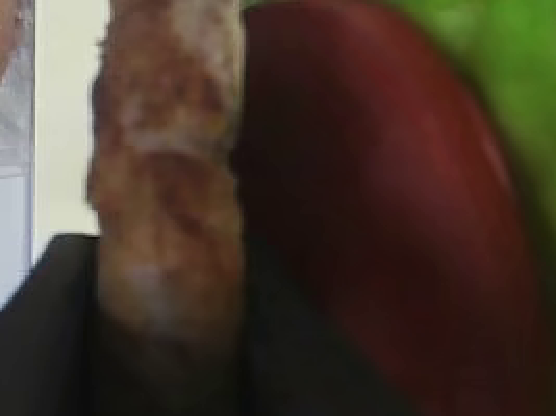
Seen from the camera, of the spot at [534, 73] and the spot at [288, 84] the further one is the spot at [288, 84].
Taking depth into account, the spot at [5, 283] and the spot at [534, 73] are 28.5 centimeters apart.
In this image, the depth of the spot at [471, 396] is roughly 11.8 centimeters.
